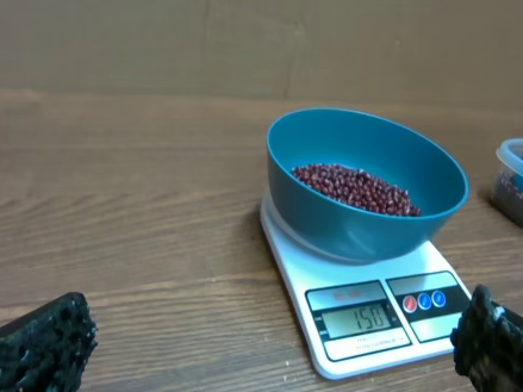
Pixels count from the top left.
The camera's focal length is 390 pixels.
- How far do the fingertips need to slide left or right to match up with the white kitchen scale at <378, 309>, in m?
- Roughly 0.074 m right for the white kitchen scale at <378, 309>.
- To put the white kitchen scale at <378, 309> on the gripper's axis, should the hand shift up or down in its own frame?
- In the gripper frame, pointing straight at the white kitchen scale at <378, 309> requires the gripper to move down.
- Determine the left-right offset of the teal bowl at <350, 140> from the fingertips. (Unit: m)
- Estimate: 0.070 m right.
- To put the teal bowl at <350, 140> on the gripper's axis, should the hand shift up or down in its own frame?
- For pointing at the teal bowl at <350, 140>, the required vertical shift in the gripper's frame is down.
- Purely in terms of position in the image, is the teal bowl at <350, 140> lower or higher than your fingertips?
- The teal bowl at <350, 140> is higher in the image.
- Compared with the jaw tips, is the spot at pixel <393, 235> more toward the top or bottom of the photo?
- The spot at pixel <393, 235> is closer to the top edge than the jaw tips.
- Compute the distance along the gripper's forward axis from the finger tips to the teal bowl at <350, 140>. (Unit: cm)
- It's 30.3 cm.
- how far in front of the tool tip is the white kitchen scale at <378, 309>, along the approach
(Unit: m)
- I'd say 0.153 m.
